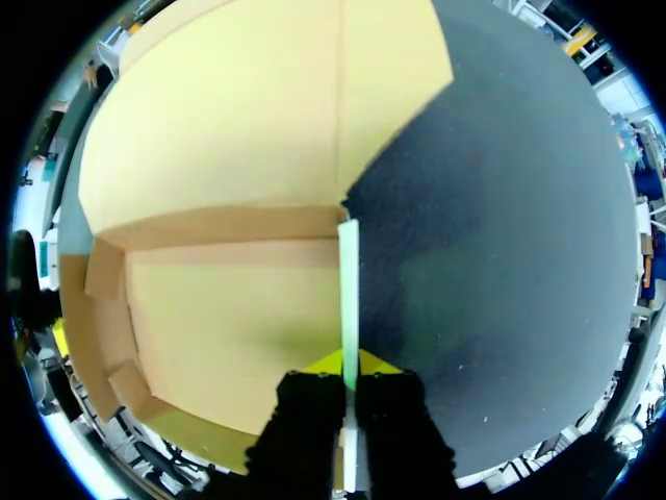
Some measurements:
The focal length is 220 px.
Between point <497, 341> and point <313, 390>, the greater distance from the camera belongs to point <497, 341>.
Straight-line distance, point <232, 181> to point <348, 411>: 13.0 cm.
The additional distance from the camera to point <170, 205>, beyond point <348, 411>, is 2.9 cm.
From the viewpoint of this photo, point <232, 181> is 10.5 cm away.
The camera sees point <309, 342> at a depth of 10.9 cm.
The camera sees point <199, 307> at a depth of 10.9 cm.
